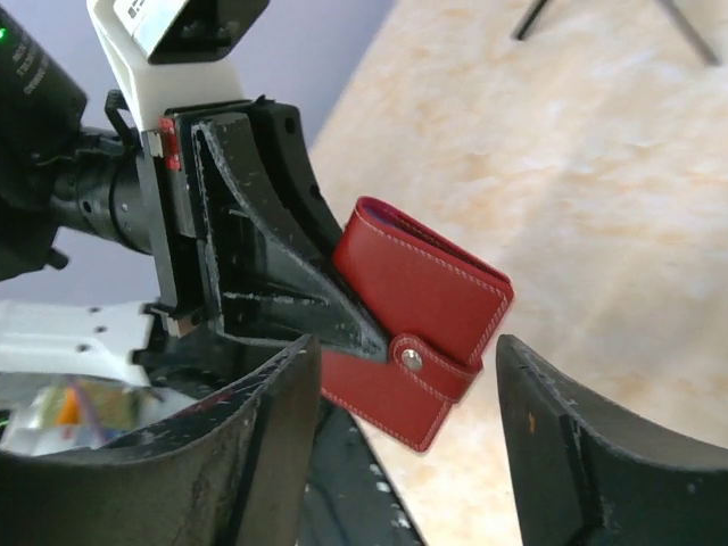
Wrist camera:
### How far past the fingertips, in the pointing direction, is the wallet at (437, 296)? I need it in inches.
1.7 in.

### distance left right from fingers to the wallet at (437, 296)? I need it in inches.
Right by 0.4 in.

